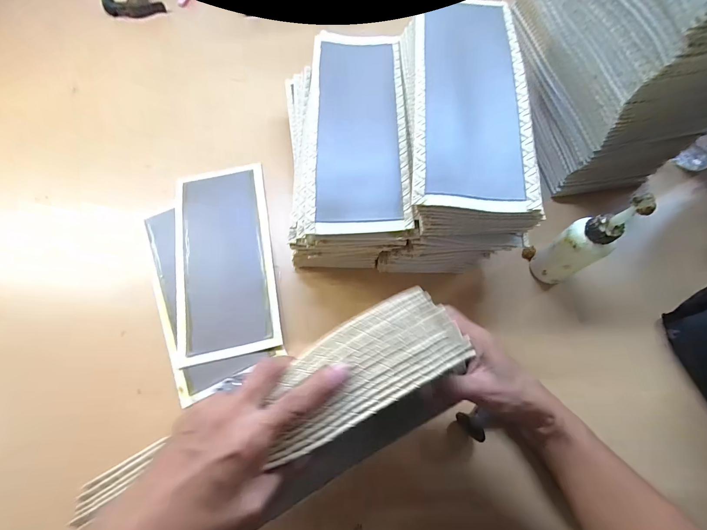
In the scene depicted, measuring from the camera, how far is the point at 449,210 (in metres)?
0.277

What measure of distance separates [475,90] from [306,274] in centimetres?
28.3

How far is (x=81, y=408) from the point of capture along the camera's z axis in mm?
683

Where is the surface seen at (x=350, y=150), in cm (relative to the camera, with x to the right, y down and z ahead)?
(-0.4, -12.6, 34.4)

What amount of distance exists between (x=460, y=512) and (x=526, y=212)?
29.9 centimetres

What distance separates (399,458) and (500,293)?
22.9cm

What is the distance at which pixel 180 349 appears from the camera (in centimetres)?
38.6

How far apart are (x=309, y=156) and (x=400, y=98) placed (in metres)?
0.129

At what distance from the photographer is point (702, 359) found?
0.336 metres

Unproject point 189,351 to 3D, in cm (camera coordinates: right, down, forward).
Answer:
(-19.9, 10.5, 38.1)

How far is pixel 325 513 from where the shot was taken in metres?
0.313

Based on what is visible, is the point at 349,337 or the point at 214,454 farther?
the point at 349,337

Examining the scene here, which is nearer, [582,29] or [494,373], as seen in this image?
[494,373]

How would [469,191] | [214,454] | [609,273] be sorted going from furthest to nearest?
[609,273], [469,191], [214,454]

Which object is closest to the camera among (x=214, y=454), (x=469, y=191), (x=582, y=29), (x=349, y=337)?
(x=214, y=454)

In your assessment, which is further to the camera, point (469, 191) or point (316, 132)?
point (316, 132)

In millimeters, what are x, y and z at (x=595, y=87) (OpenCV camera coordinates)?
(261, -192, 340)

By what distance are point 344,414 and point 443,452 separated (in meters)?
0.190

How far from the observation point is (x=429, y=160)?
28.3 cm

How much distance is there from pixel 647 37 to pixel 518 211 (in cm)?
19.5

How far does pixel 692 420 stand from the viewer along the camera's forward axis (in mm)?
347

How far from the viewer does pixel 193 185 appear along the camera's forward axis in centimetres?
48.1

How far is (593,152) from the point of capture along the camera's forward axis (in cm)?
36.6
